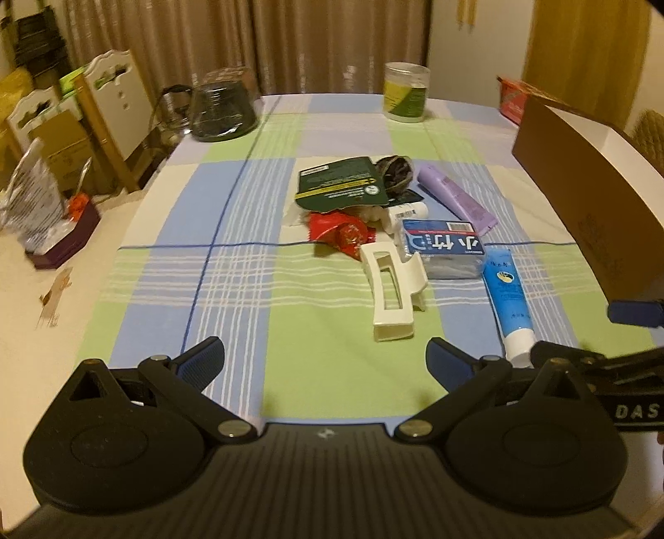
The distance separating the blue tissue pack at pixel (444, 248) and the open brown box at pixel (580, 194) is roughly 23.3 centimeters.
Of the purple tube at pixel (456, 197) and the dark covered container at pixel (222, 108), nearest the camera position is the purple tube.
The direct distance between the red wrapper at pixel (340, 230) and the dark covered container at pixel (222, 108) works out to 32.0 centimeters.
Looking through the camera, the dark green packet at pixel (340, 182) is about 32.0 centimeters away.
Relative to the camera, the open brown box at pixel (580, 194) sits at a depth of 28.7 centimeters.
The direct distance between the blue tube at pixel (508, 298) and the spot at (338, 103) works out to 49.8 centimeters.
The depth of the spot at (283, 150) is 43.6 centimeters.
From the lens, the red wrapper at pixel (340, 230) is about 28.7 centimeters away.
